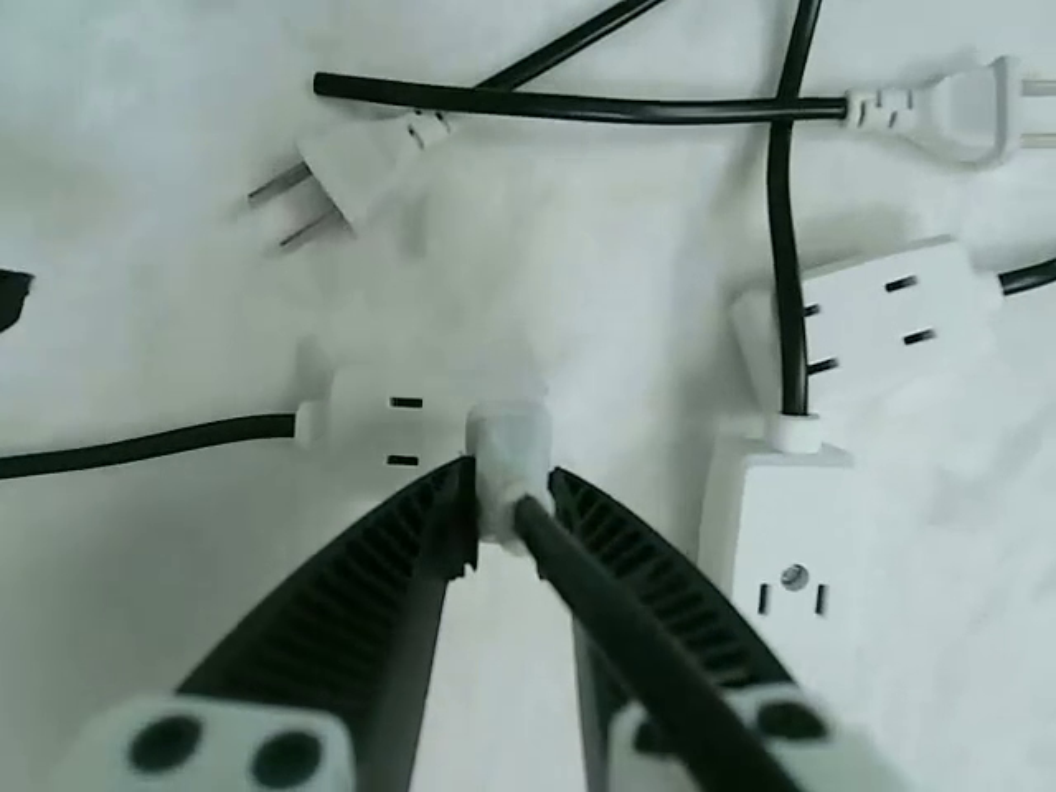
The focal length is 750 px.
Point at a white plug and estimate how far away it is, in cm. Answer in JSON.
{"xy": [962, 116], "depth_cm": 17.6}
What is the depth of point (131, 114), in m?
0.184
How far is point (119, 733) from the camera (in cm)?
7.2
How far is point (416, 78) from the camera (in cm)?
18.5
